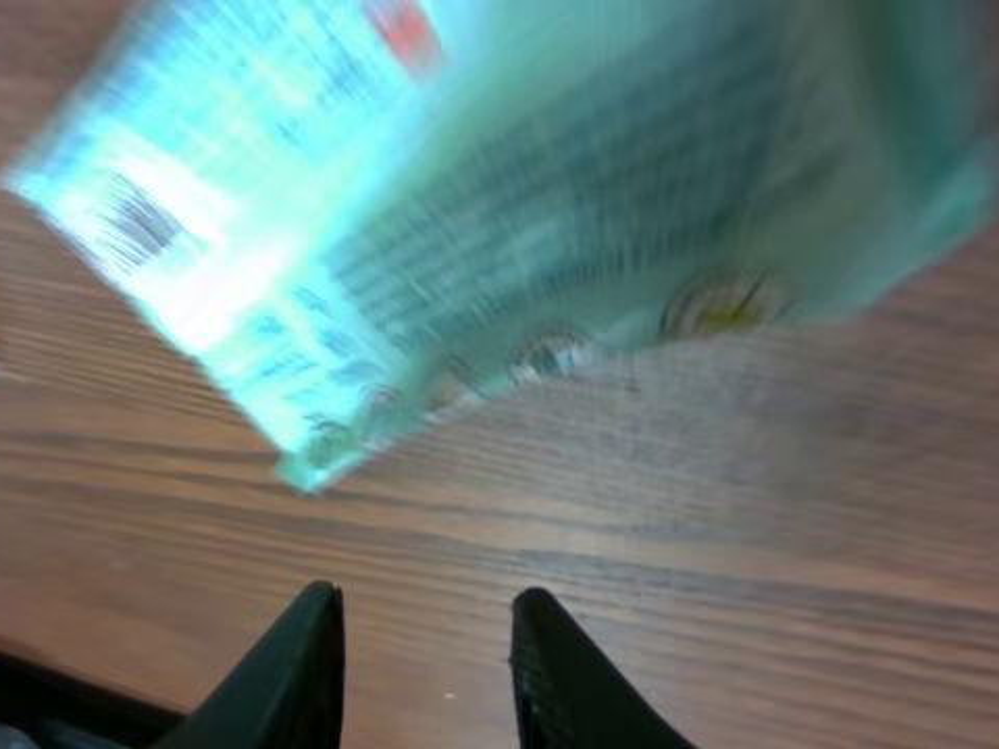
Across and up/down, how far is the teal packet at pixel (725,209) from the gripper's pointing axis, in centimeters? 4cm to the right; 5cm up
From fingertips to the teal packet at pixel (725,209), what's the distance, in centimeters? 7cm
